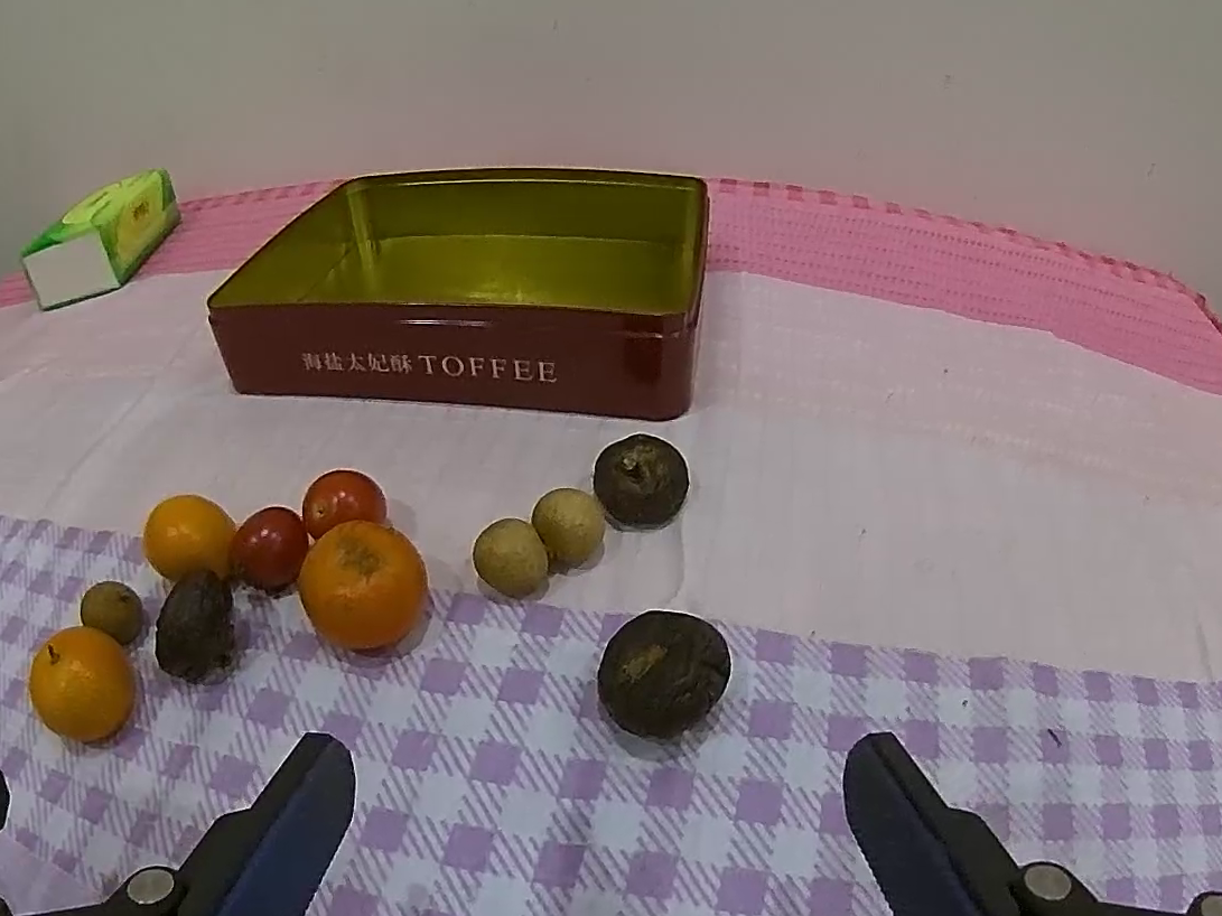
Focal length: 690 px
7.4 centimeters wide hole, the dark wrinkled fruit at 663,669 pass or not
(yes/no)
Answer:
Yes.
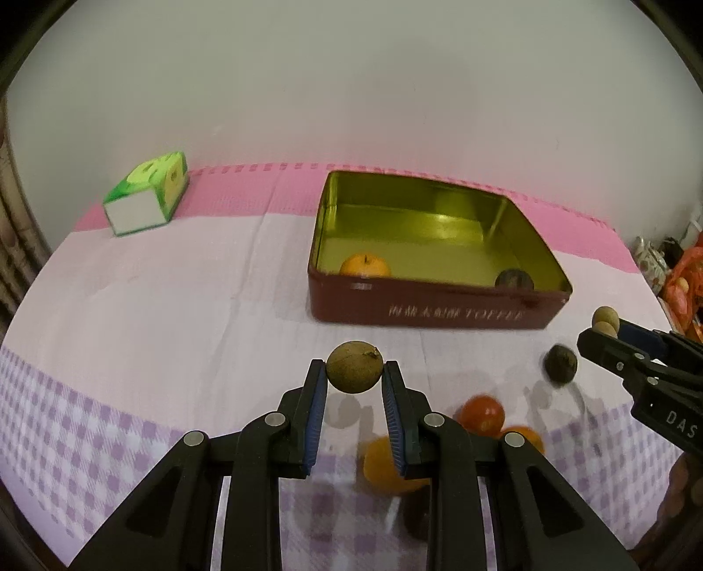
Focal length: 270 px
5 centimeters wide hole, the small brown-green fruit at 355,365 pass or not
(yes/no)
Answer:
Yes.
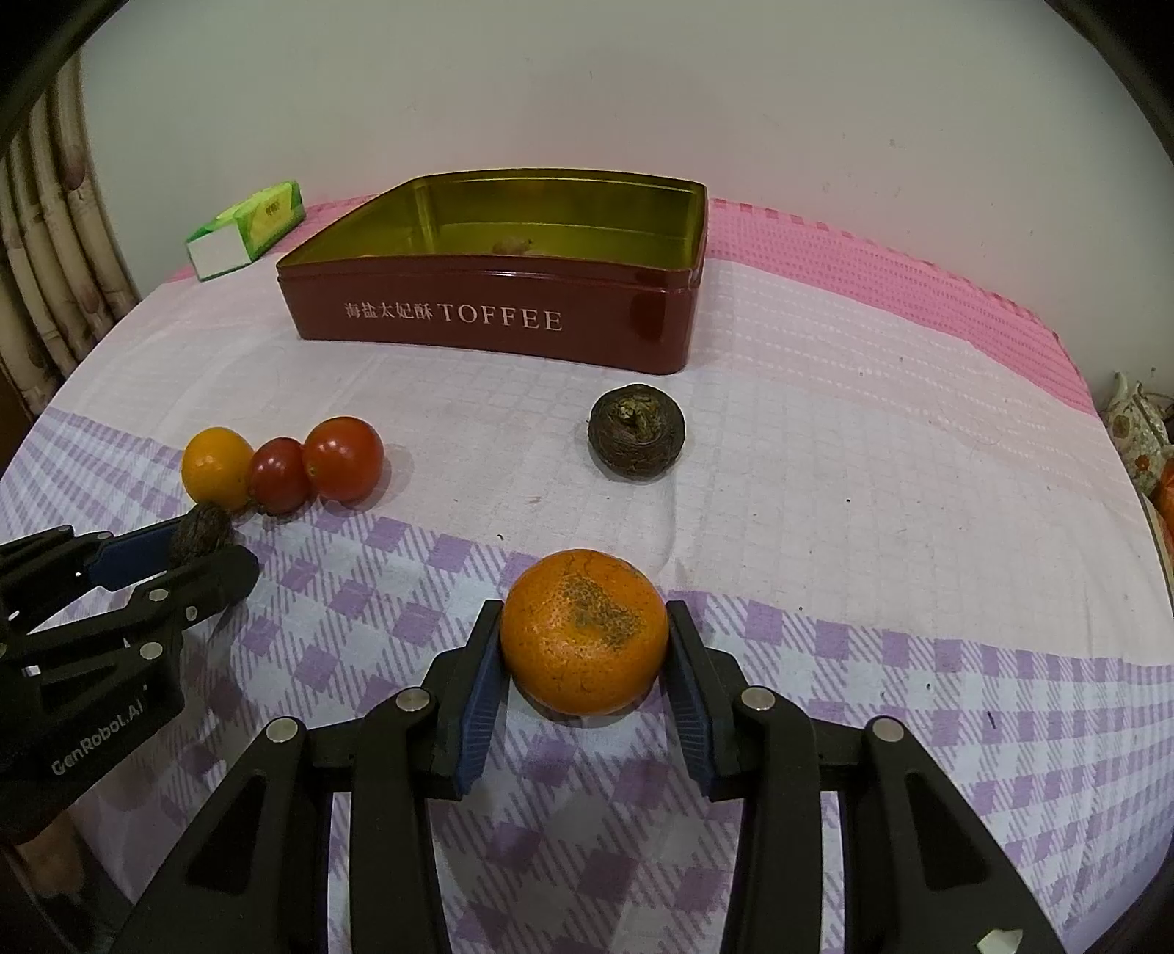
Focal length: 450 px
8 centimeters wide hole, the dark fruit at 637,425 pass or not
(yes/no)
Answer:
Yes.
